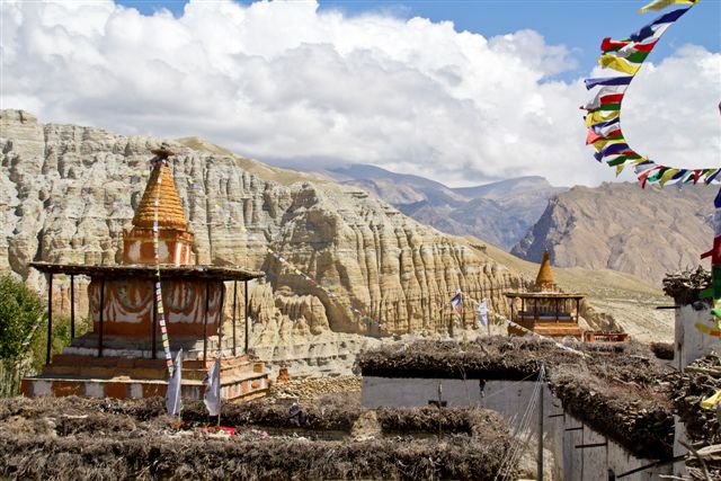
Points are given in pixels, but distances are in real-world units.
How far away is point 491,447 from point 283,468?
3.16m

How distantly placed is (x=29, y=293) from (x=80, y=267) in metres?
20.5

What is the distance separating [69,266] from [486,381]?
11.4 metres

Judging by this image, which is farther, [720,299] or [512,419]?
[512,419]

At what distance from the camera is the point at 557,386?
17094 millimetres

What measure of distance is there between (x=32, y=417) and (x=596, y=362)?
45.6 ft

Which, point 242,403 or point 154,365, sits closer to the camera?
point 242,403

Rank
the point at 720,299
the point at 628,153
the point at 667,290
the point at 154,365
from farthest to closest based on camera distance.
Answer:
the point at 154,365
the point at 667,290
the point at 628,153
the point at 720,299

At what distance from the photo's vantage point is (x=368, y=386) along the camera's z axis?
21797 mm

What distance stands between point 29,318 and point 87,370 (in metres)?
15.7

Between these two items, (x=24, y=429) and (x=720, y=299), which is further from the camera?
(x=24, y=429)

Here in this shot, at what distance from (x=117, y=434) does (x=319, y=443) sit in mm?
3543

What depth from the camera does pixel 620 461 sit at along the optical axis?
41.3ft

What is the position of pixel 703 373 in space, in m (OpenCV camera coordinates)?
(3.89, 1.51, 9.06)

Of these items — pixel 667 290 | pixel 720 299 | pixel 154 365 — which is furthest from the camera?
pixel 154 365

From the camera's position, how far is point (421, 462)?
38.6ft

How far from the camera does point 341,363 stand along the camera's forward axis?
246 ft

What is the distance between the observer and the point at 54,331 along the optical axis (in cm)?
3666

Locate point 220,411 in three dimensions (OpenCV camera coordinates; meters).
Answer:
(-2.69, 3.29, 15.34)

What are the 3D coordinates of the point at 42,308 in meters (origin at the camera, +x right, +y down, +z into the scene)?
(-14.70, 3.12, 36.94)

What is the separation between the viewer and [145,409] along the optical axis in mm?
15930

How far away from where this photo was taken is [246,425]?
15.8 metres

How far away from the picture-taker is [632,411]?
12.0 metres
